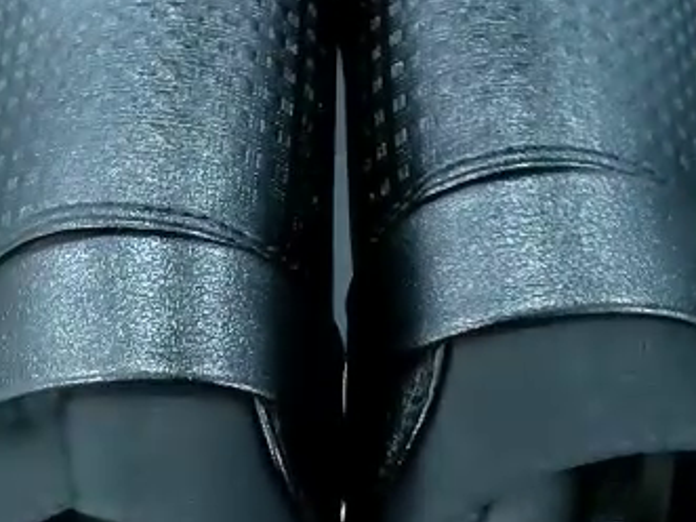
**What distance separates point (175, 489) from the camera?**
8.9 centimeters.

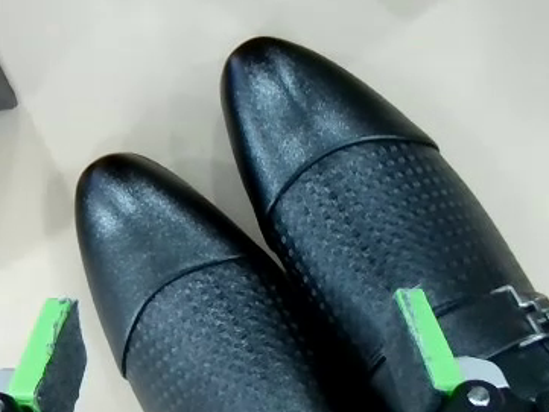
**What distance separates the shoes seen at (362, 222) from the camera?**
20.0 centimeters.

